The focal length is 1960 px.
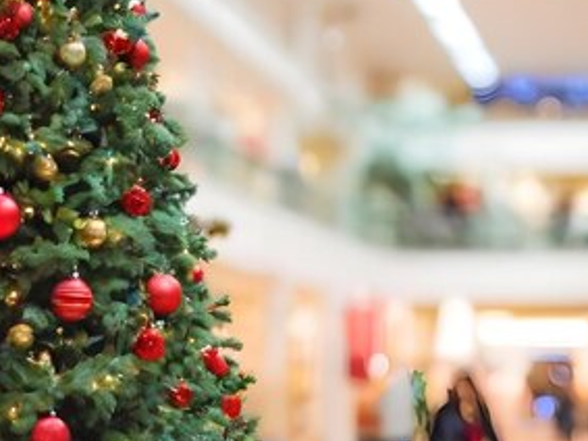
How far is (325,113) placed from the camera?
36.2 metres

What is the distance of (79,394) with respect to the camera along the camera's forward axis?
6.46 m

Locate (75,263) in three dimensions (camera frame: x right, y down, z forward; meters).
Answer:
(-0.72, 0.14, 6.55)

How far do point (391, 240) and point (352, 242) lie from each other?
3874mm

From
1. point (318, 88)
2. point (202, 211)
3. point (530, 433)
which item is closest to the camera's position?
point (202, 211)

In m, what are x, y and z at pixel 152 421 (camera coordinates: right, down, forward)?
(-0.47, 0.67, 6.58)

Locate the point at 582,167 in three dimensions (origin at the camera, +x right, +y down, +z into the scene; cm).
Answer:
(716, -131, 4843)

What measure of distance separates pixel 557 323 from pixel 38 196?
151ft

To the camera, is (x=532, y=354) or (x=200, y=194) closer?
(x=200, y=194)

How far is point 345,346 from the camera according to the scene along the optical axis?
3392 centimetres

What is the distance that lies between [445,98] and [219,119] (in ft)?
64.8

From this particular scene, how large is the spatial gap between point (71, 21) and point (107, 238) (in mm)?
761

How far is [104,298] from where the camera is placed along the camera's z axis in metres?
6.59

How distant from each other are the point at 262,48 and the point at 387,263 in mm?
7819

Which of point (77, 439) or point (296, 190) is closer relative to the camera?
point (77, 439)

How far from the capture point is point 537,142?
48084mm

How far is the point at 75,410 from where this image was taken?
261 inches

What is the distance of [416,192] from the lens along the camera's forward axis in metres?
38.7

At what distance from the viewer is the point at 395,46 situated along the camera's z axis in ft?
141

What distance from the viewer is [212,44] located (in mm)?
29656

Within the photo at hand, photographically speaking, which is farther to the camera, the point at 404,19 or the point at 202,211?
the point at 404,19

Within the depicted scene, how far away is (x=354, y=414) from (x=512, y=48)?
12840 millimetres

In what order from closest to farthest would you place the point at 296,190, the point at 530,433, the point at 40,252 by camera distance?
the point at 40,252, the point at 296,190, the point at 530,433
